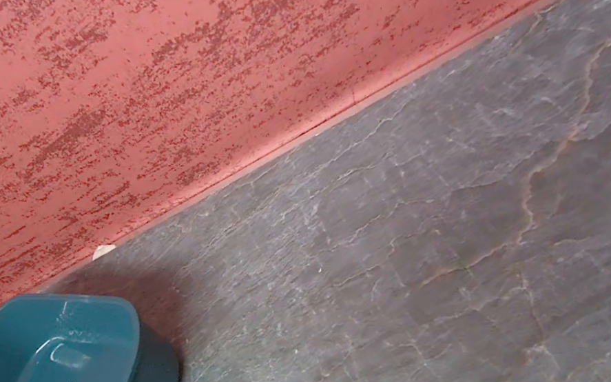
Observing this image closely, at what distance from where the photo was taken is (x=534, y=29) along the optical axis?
1.320ft

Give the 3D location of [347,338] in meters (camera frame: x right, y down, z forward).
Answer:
(0.028, 0.097, 0.324)

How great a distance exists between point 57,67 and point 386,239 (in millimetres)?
315

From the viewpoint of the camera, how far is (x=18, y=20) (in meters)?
0.368

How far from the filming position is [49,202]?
50.1 cm

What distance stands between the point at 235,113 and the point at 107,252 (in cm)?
21.8

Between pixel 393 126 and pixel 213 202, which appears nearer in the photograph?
pixel 393 126

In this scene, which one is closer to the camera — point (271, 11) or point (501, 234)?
point (501, 234)

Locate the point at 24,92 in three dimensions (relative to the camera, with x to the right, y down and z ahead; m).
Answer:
(-0.259, -0.084, 0.409)

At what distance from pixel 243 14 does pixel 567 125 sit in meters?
0.261

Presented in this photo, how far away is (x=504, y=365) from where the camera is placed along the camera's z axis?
0.270 m

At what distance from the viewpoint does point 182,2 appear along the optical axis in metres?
0.385

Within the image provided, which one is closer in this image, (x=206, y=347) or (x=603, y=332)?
(x=603, y=332)

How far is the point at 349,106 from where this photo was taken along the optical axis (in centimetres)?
49.3

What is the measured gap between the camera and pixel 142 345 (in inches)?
12.91

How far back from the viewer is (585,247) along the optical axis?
11.32 inches

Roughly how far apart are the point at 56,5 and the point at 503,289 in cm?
38.5

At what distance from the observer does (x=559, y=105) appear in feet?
1.150

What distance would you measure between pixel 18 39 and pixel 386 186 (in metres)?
0.328

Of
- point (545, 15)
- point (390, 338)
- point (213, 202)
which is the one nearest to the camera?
point (390, 338)

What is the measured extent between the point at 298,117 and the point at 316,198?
10.8 centimetres

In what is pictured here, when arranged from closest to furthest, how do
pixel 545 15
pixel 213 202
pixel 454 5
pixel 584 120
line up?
pixel 584 120 → pixel 545 15 → pixel 454 5 → pixel 213 202

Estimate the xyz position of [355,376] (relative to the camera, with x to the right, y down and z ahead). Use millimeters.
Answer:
(32, 115, 306)
